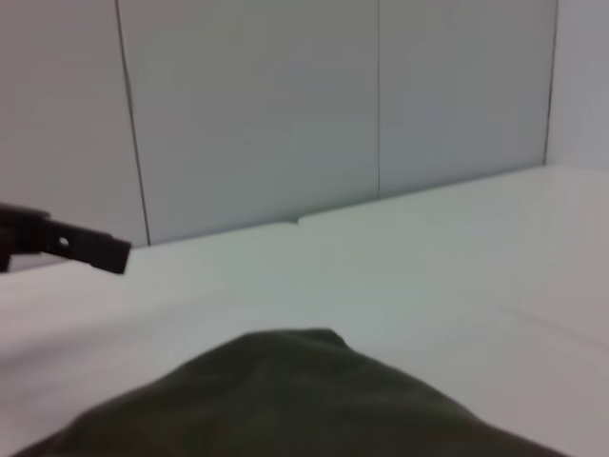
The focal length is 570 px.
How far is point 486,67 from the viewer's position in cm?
100.6

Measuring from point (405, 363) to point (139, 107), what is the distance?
1.571ft

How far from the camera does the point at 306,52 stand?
82.7cm

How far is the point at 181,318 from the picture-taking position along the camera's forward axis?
0.540 meters

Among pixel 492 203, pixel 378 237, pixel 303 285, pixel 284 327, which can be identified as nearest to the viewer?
pixel 284 327

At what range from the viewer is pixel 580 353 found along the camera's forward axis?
439mm

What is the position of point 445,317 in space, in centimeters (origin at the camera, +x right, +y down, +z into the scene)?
(12.1, 7.7, 51.3)

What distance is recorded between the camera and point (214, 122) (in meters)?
0.781

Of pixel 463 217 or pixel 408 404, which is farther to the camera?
pixel 463 217

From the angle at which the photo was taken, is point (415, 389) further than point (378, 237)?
No

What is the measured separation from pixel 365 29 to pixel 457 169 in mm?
313

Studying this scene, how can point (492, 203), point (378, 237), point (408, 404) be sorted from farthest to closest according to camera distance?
point (492, 203)
point (378, 237)
point (408, 404)

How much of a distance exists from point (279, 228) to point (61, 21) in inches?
14.57

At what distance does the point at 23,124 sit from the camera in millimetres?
665

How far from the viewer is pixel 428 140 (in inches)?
38.73

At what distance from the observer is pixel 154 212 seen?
0.768m

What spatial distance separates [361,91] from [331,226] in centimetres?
22.6

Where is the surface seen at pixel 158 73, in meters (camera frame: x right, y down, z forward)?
(-0.190, -0.197, 0.728)

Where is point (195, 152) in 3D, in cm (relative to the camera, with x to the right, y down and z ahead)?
(-15.4, -10.5, 77.7)

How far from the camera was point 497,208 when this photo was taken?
0.860 meters

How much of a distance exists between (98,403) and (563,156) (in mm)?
971

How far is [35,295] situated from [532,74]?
899 mm

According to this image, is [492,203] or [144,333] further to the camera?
[492,203]
